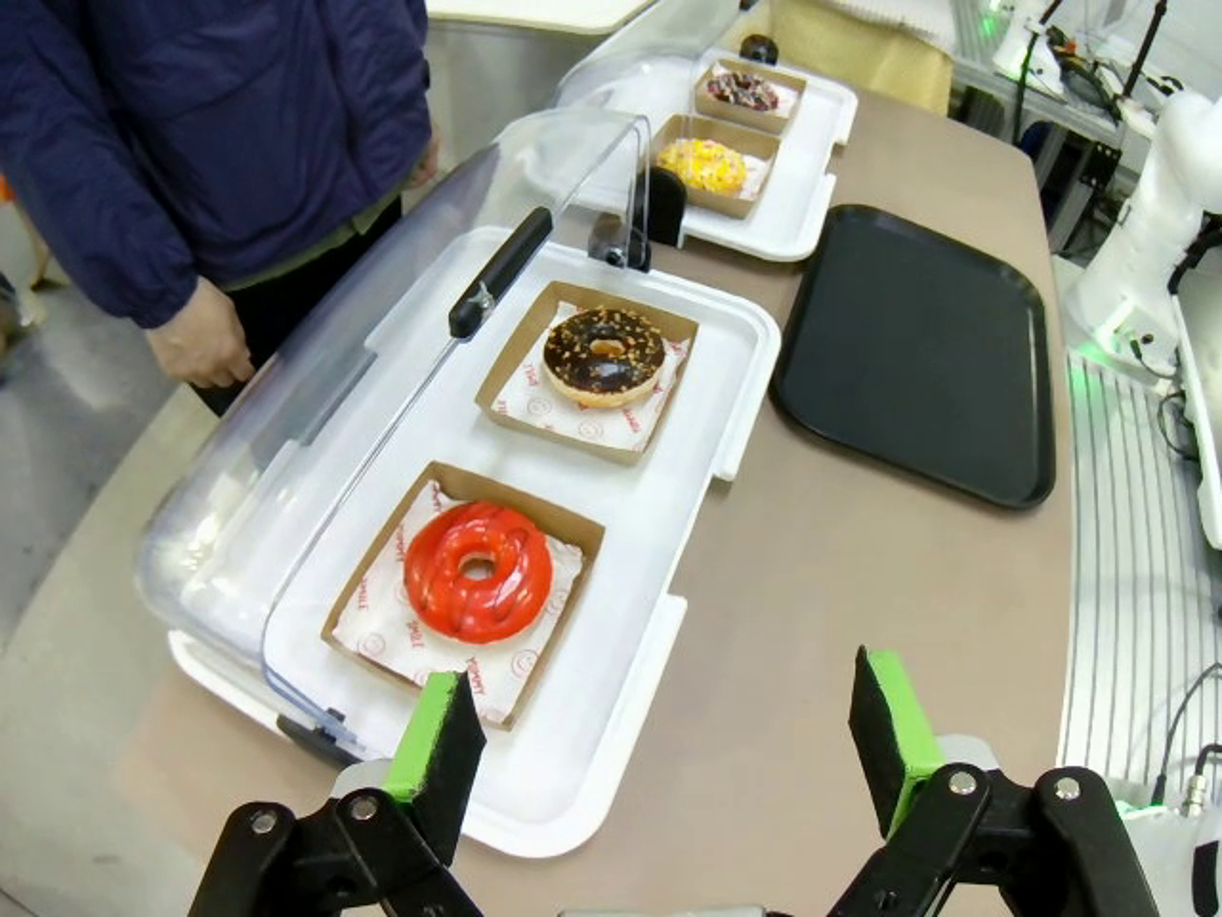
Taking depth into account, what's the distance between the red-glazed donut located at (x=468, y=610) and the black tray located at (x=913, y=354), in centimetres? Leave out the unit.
45.1
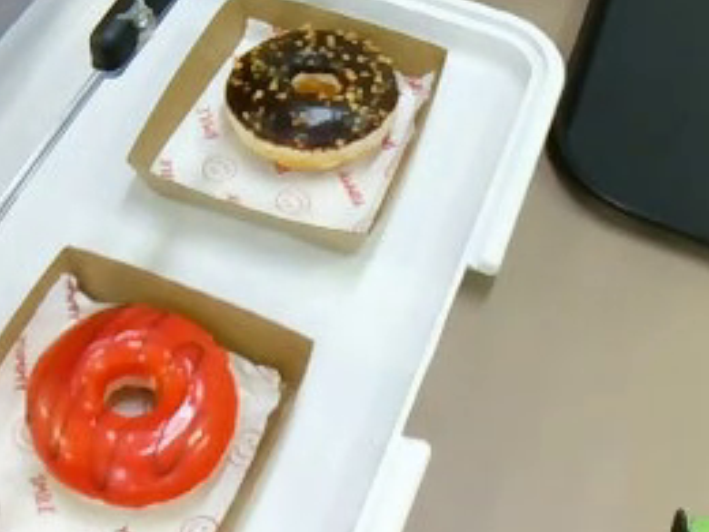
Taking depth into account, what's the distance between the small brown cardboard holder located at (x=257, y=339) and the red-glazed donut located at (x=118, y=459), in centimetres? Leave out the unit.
8.7
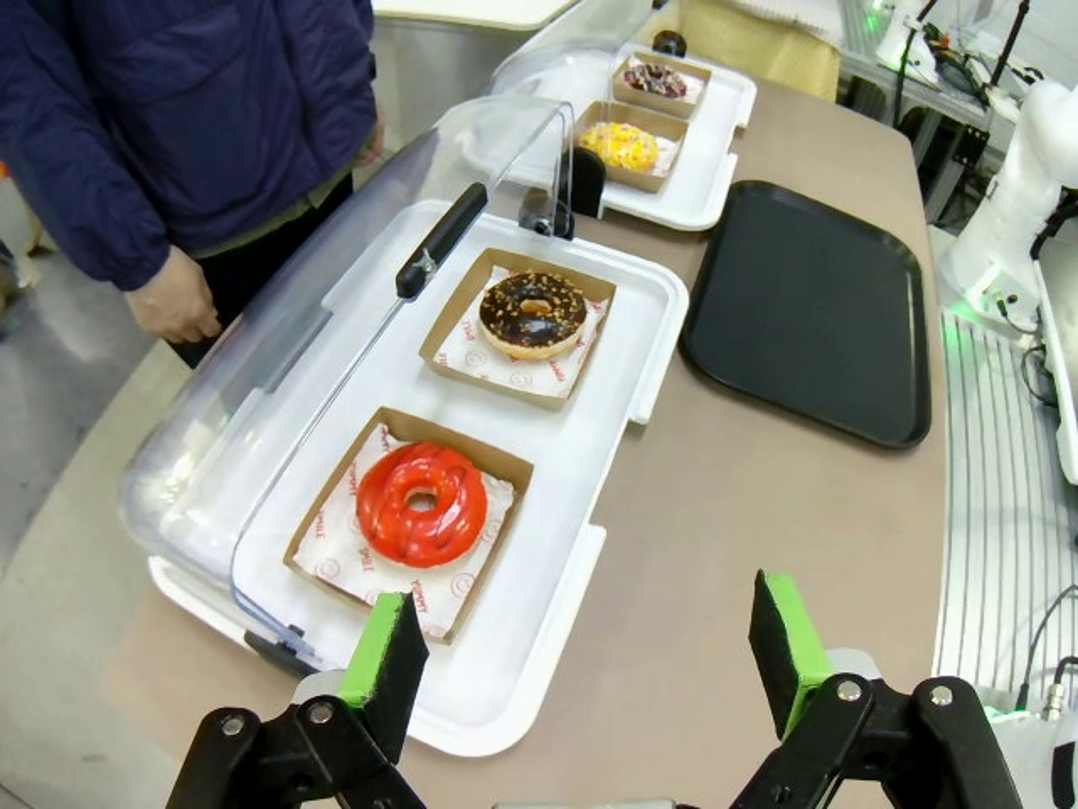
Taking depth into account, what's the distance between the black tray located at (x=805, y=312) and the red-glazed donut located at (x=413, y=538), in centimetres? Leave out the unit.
45.1
